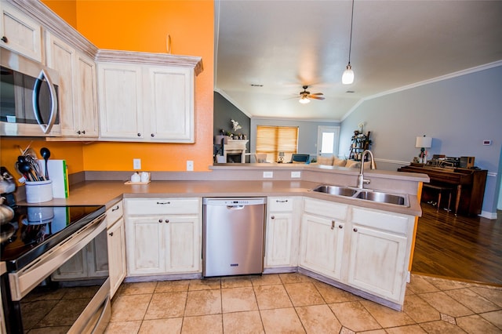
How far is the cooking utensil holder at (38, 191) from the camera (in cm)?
163.3
